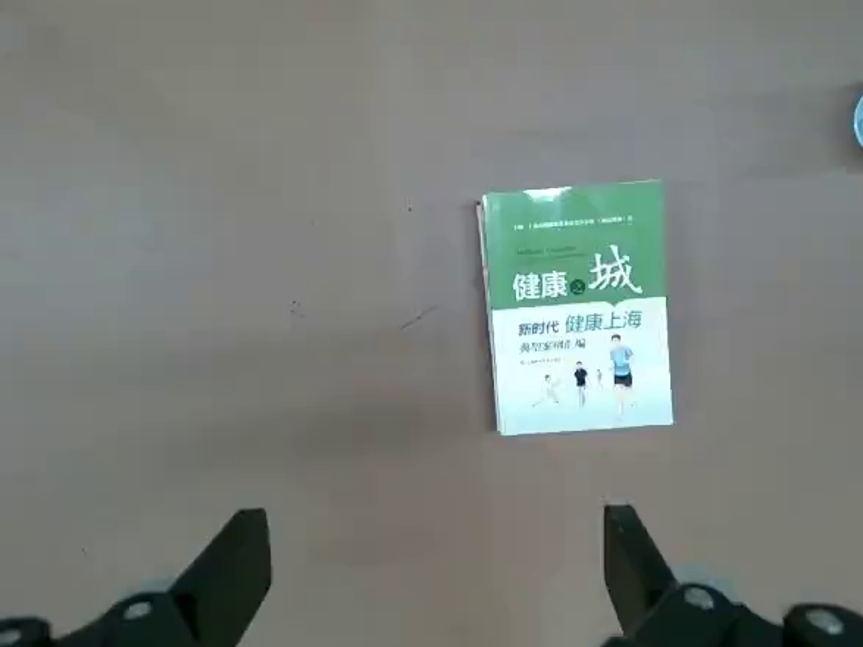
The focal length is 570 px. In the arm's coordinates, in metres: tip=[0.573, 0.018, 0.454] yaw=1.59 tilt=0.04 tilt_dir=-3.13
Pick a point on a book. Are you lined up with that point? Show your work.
Book: at (574, 259)
Going straight down, the gripper lands at: (466, 330)
Offset right in the picture ≈ 0.106 m
Offset up in the picture ≈ 0.073 m
Picture right, in the arm's axes = (cos(yaw), sin(yaw)) = (cos(1.59), sin(1.59)) = (-0.019, 1.000)
Picture up, in the arm's axes = (-sin(yaw), cos(yaw)) = (-1.000, -0.019)
Move = offset right × picture right + offset up × picture up = 0.106 × (-0.019, 1.000) + 0.073 × (-1.000, -0.019) = (-0.075, 0.105) m
Goal = tip + move = (0.573, 0.018) + (-0.075, 0.105) = (0.498, 0.123) m
Length of the move = √((-0.075)² + 0.105²) = 0.129 m
Lined up (within 0.02 m)? 0.129 ≥ 0.02, so no
